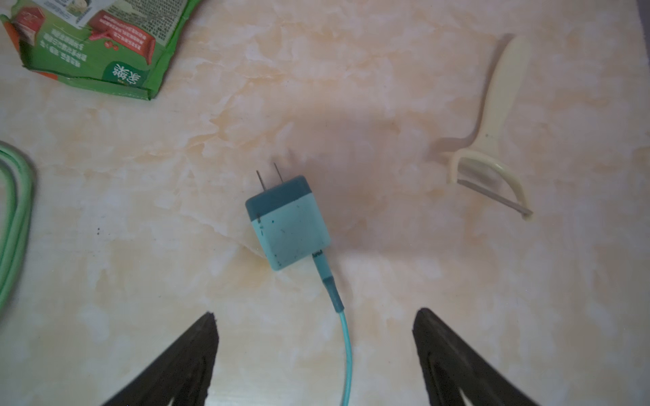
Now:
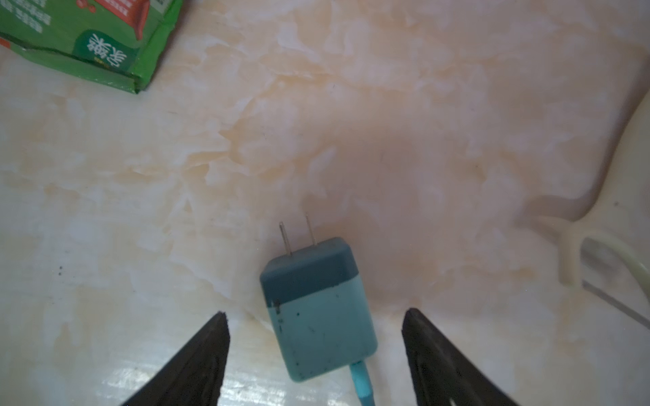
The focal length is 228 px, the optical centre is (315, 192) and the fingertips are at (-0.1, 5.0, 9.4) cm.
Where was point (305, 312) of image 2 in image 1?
[277, 220]
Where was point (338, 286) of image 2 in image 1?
[298, 200]
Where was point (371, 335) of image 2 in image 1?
[324, 230]
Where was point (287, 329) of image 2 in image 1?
[266, 232]
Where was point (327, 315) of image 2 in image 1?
[293, 220]
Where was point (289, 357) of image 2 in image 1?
[269, 251]
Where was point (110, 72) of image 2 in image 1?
[130, 87]
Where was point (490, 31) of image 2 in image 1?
[390, 35]
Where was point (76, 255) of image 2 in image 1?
[109, 218]
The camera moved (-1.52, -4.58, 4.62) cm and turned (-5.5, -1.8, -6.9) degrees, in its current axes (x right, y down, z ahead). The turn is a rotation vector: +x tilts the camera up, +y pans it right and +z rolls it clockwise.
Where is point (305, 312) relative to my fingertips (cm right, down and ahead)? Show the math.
Same point in image 1: (277, 220)
Lens distortion: small
Corrected for the turn = (277, 220) rotated by (5.5, 1.8, 6.9) degrees = (283, 194)
Disparity in y = 194 - 312 = -118 px
Pixels from centre = 194 - 192 = 2 px
Depth = (focal length * move down - pixels from centre * move ahead) / disparity = (228 * (-4.58) - 2 * 4.62) / (-118) = (-1044.24 - 9.24) / (-118) = -1053.48 / (-118) = 8.9 cm
Right of the camera: about -0.4 cm
Down from the camera: about 4.4 cm
From the fingertips = (right, down, depth) - fingertips = (-0.4, 4.4, 8.9) - (-0.1, 5.0, 9.4) = (-0.3, -0.6, -0.5) cm
If I closed now, would that point be between the fingertips? yes
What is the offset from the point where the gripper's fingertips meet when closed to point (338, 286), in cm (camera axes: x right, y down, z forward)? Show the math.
Same point in image 1: (298, 200)
Lens distortion: small
Corrected for the turn = (298, 200) rotated by (5.5, 1.8, 6.9) degrees = (306, 176)
Disparity in y = 176 - 286 = -110 px
Pixels from centre = 176 - 192 = -16 px
Depth = (focal length * move down - pixels from centre * move ahead) / disparity = (228 * (-4.58) - (-16) * 4.62) / (-110) = (-1044.24 - (-73.92)) / (-110) = -970.32 / (-110) = 8.8 cm
Right of the camera: about 0.9 cm
Down from the camera: about 3.4 cm
From the fingertips = (right, down, depth) - fingertips = (0.9, 3.4, 8.8) - (-0.1, 5.0, 9.4) = (1.0, -1.6, -0.6) cm
If I closed now, would that point be between the fingertips? maybe
